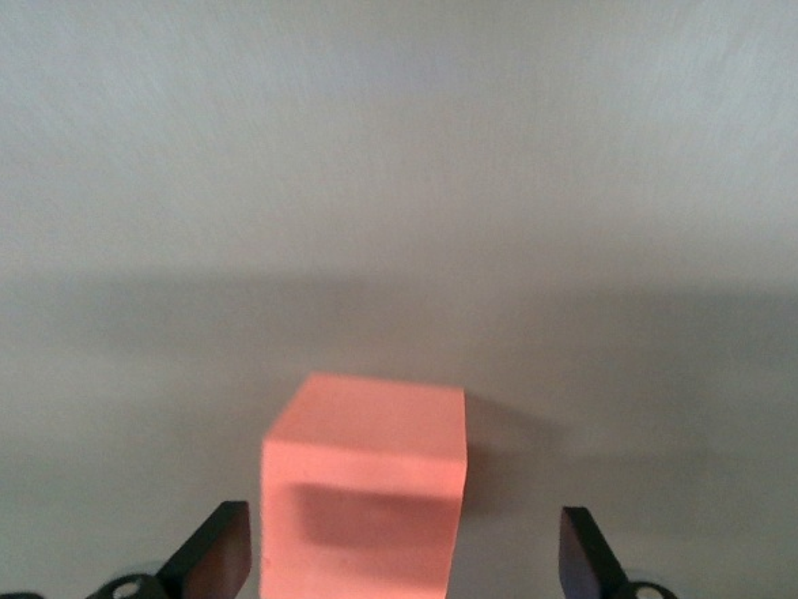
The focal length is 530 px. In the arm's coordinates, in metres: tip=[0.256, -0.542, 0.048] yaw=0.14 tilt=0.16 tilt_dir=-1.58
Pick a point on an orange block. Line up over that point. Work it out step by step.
Orange block: at (363, 492)
Where the gripper would land: (406, 532)
Gap right in the picture ≈ -0.011 m
Gap up in the picture ≈ 0.017 m
Picture right, in the arm's axes = (cos(yaw), sin(yaw)) = (cos(0.14), sin(0.14)) = (0.990, 0.140)
Picture up, in the arm's axes = (-sin(yaw), cos(yaw)) = (-0.140, 0.990)
Move = gap right × picture right + gap up × picture up = -0.011 × (0.990, 0.140) + 0.017 × (-0.140, 0.990) = (-0.013, 0.015) m
New position = tip + move = (0.256, -0.542) + (-0.013, 0.015) = (0.243, -0.527) m
Length of the move = √((-0.013)² + 0.015²) = 0.01985 m
Already lined up (within 0.02 m)? 0.01985 < 0.02, so yes
